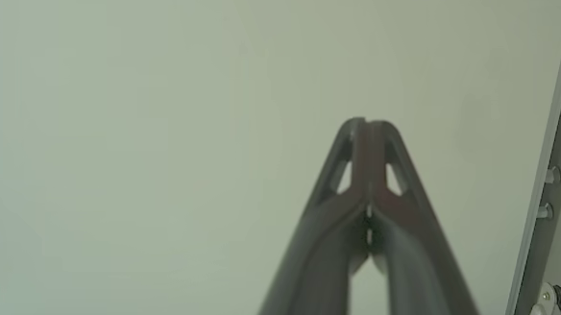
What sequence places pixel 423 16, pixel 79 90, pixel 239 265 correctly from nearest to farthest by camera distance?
pixel 423 16
pixel 79 90
pixel 239 265

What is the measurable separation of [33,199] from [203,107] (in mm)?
369

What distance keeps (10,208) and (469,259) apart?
34.52 inches

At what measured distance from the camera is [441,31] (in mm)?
705

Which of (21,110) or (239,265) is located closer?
(21,110)

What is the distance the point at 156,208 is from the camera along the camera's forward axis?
0.922 metres

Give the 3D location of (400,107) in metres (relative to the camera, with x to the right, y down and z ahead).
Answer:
(0.204, -0.083, 0.781)

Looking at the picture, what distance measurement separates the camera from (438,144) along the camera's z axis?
81.5cm

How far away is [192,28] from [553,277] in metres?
0.862

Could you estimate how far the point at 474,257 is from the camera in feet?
3.103

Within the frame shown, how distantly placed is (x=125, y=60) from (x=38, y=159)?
254 mm

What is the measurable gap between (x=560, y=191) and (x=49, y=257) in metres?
1.011

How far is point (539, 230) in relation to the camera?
0.988m

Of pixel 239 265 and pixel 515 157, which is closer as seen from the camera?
pixel 515 157

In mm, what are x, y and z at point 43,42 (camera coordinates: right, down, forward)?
(-362, -178, 764)

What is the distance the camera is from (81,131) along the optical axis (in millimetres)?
843

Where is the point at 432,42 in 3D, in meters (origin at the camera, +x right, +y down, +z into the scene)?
(0.244, -0.182, 0.717)

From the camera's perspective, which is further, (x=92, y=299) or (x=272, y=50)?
(x=92, y=299)

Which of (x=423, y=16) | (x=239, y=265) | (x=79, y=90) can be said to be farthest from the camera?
(x=239, y=265)

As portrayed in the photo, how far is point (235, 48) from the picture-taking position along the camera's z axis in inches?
29.48

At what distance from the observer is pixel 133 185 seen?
2.948ft

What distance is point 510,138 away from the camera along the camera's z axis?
0.799 m

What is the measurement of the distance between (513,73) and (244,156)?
19.04 inches
